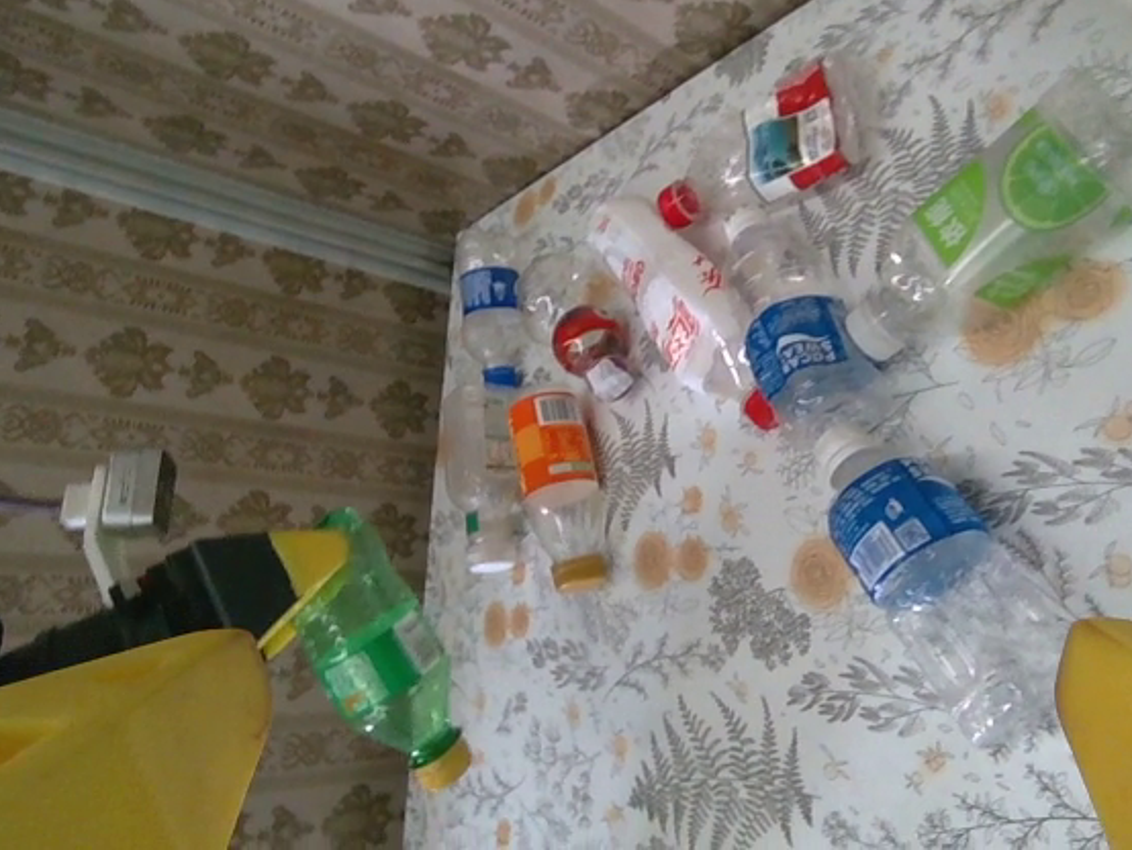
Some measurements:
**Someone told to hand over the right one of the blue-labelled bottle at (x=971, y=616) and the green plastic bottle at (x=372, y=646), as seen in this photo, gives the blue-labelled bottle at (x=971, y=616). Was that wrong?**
No.

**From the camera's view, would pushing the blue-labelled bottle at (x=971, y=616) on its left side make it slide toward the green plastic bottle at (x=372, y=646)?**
No.

